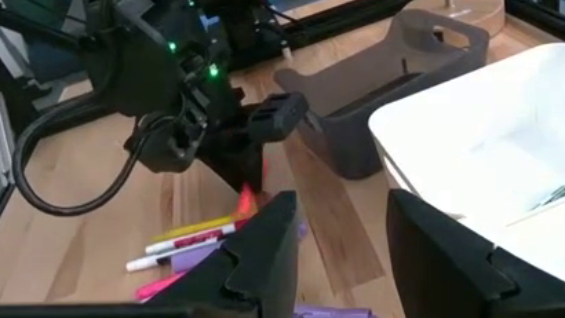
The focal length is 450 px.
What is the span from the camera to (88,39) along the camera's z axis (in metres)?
0.299

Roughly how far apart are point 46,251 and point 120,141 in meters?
0.188

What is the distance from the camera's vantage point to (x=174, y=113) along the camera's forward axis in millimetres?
340

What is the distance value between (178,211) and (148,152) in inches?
5.39

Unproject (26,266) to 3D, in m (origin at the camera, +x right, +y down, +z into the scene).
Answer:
(-0.263, 0.110, 0.480)

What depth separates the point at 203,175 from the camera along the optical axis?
0.513 meters

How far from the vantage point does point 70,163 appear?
24.69 inches

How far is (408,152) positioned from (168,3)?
23.5 cm

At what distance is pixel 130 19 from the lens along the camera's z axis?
0.966 ft

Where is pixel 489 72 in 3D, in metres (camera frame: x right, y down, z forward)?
(0.179, -0.075, 0.374)

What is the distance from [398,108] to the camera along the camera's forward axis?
14.57 inches

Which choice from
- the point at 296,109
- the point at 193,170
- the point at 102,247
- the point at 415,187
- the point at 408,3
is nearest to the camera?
the point at 415,187

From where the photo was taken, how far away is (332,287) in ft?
1.148

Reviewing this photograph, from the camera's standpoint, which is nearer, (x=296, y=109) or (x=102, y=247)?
(x=296, y=109)

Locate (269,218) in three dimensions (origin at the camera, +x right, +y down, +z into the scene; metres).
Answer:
(-0.002, 0.012, 0.089)

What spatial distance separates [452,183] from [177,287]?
364mm

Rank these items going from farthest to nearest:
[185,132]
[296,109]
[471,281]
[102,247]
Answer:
1. [102,247]
2. [296,109]
3. [185,132]
4. [471,281]

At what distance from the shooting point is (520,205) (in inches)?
13.74

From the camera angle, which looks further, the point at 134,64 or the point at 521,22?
the point at 521,22

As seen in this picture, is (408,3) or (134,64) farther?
(408,3)

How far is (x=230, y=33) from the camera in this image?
68.8cm

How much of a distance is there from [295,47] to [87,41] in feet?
1.438

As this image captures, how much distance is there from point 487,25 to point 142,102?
0.446 meters
